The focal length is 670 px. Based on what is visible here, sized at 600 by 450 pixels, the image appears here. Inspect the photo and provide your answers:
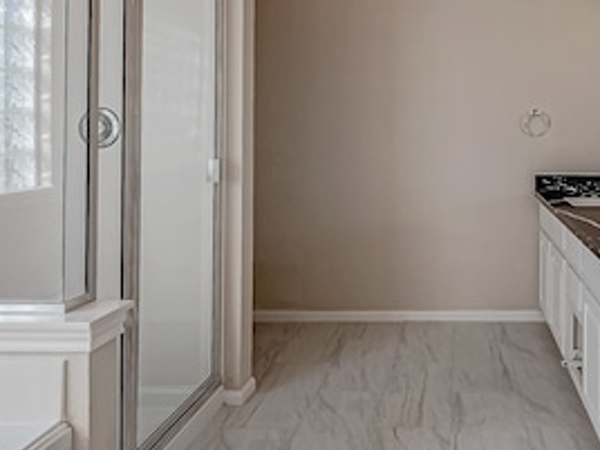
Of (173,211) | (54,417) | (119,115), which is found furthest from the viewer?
(173,211)

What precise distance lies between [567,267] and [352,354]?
4.41 ft

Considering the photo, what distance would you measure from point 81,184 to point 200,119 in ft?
3.16

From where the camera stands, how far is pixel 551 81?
152 inches

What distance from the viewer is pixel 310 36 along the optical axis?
419 cm

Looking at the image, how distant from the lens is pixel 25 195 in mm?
2497

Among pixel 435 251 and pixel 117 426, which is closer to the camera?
pixel 117 426

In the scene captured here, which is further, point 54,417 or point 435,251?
point 435,251

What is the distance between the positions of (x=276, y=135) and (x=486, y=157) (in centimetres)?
134

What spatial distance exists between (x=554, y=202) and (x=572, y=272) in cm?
90

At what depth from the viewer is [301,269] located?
4.44 metres

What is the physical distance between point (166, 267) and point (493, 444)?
1463 mm

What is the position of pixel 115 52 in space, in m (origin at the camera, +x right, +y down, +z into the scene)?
(-0.59, -0.58, 2.36)

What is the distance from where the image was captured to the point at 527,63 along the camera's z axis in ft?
12.8

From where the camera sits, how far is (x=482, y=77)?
13.0ft

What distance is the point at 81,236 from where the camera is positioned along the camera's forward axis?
219cm

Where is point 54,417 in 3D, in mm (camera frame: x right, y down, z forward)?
(-595, 477, 2022)

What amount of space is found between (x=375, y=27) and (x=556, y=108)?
1.25m

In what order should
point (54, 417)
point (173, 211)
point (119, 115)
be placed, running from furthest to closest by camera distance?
point (173, 211) → point (119, 115) → point (54, 417)

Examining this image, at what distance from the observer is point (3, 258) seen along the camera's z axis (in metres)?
2.42

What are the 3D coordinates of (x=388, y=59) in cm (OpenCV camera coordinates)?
(55, -104, 410)

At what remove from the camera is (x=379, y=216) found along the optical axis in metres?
4.26
